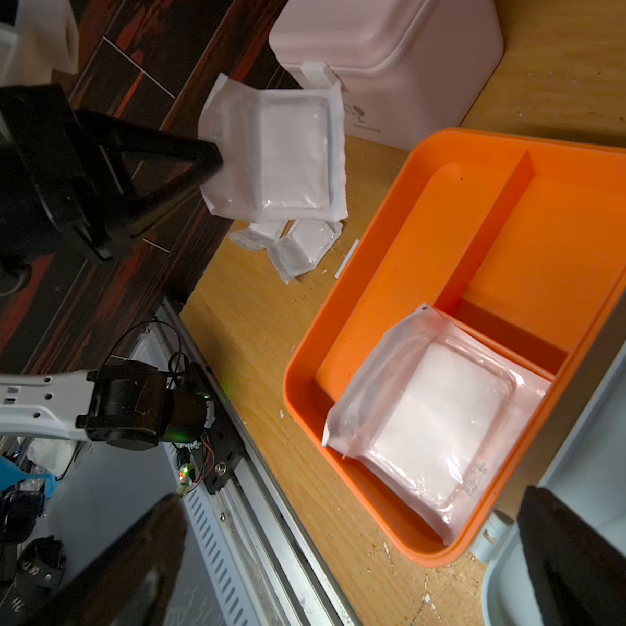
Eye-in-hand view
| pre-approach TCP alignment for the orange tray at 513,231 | 10.2 cm to the right, 3.1 cm up |
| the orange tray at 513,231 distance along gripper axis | 15.5 cm |
